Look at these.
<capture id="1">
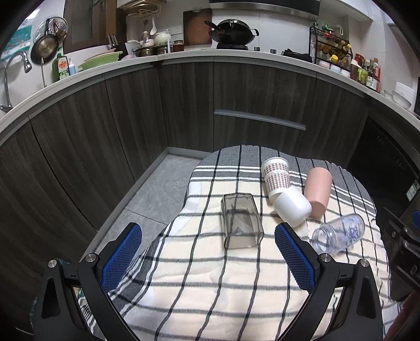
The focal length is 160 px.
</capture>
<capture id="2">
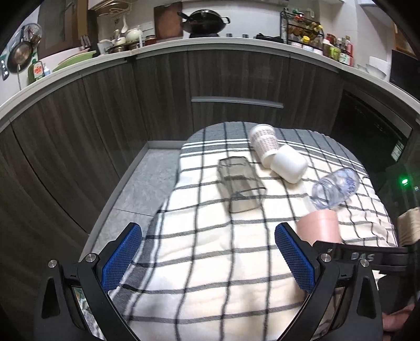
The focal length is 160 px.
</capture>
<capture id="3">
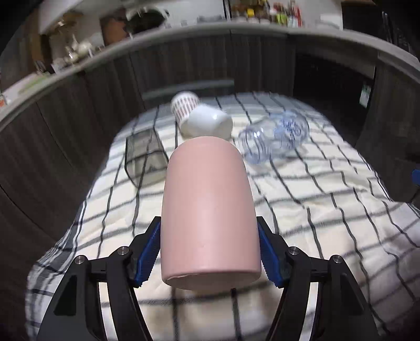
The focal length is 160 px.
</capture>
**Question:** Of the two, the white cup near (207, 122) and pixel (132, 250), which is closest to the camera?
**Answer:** Pixel (132, 250)

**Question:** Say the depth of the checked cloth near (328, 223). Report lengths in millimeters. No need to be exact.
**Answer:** 162 mm

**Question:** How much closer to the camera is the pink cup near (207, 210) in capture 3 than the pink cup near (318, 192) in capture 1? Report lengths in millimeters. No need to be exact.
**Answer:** 203 mm

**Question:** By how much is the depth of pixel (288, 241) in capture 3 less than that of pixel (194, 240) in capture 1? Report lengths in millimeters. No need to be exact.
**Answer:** 128 mm

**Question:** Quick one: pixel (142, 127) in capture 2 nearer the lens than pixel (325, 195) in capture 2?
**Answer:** No

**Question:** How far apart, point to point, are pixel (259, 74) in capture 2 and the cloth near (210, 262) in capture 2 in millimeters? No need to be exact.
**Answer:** 967 mm

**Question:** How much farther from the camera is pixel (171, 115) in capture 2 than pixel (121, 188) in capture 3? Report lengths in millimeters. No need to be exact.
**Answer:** 805 mm

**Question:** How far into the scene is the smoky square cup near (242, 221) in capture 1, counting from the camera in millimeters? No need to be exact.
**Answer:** 263 mm

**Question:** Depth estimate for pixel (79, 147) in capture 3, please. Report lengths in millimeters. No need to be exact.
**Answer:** 746 mm

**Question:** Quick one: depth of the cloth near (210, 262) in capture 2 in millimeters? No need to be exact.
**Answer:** 214 mm

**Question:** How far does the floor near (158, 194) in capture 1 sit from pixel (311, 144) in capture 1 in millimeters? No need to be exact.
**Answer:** 1080 mm

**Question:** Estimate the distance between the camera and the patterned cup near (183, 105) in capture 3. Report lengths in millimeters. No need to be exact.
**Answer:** 319 mm

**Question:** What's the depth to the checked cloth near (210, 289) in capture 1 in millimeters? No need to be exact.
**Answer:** 216 mm

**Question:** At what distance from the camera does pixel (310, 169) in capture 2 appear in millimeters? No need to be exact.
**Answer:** 354 mm

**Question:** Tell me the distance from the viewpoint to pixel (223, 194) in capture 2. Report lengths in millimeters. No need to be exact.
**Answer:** 309 mm

